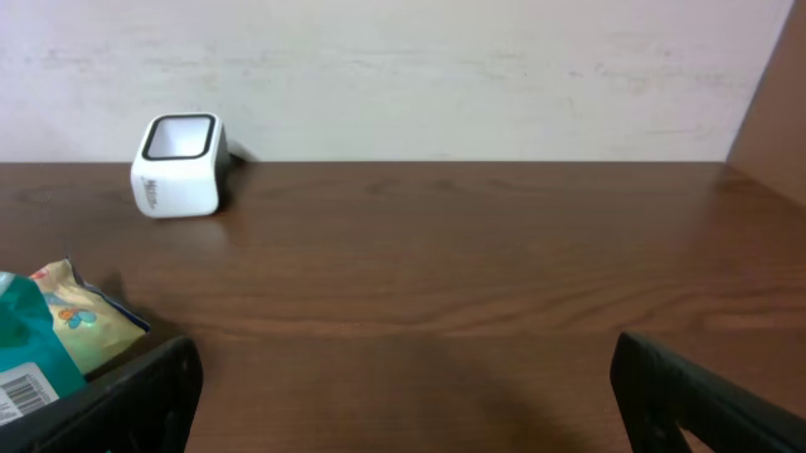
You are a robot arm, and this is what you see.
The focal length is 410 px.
1. Along the gripper's pointing direction, how far is the fingertip plane from the yellow snack bag located at 96,332?
(a) 8.6 cm
(b) 18.3 cm
(c) 26.7 cm
(d) 12.5 cm
d
2. Advance the TCP 10 cm along its approach direction: would it remain short of the teal packet located at 40,375?
(a) No
(b) Yes
a
3. In this wrist-cam shot, is the teal packet located at 40,375 right of the fingers?
(a) Yes
(b) No
b
4. Can you confirm the yellow snack bag located at 96,332 lies to the right of the end effector?
(a) Yes
(b) No
b
